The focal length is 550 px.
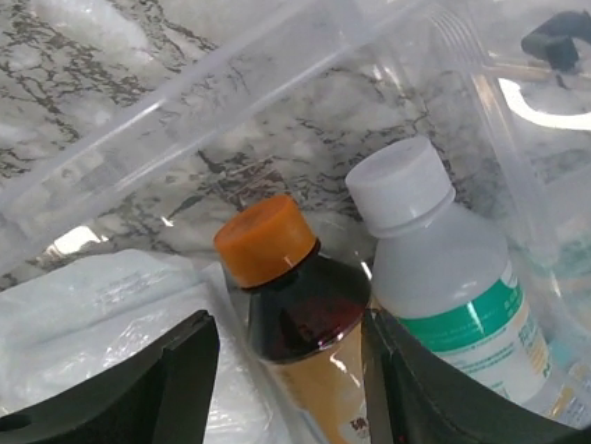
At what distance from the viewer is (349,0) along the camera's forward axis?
0.176 metres

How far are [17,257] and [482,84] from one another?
0.173 meters

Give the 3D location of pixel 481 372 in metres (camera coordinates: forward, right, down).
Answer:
(0.167, 0.058, 0.047)

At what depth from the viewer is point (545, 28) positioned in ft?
0.600

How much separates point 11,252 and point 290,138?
105mm

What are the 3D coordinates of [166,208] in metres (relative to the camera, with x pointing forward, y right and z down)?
(0.193, -0.045, -0.004)

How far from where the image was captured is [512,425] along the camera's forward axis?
0.069 metres

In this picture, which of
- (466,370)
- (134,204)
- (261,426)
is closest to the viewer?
(466,370)

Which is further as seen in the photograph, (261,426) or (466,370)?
(261,426)

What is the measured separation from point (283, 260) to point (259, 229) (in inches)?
0.46

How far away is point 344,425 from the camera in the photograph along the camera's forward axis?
0.561ft

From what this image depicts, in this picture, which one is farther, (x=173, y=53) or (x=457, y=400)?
(x=173, y=53)

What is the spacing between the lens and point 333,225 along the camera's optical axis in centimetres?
19.9

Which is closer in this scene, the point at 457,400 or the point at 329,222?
the point at 457,400

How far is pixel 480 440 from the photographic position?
2.34 inches

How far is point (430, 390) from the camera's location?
8.6cm

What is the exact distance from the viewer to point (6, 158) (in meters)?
0.184

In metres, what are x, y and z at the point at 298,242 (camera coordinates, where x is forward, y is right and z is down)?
(0.163, 0.001, 0.006)

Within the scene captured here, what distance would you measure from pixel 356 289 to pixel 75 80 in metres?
0.111

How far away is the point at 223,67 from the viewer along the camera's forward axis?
0.591 ft

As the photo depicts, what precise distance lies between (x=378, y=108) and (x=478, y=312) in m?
0.075

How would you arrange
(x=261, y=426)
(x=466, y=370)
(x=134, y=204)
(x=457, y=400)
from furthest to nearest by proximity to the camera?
(x=261, y=426), (x=134, y=204), (x=466, y=370), (x=457, y=400)

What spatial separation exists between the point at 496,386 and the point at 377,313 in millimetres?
61
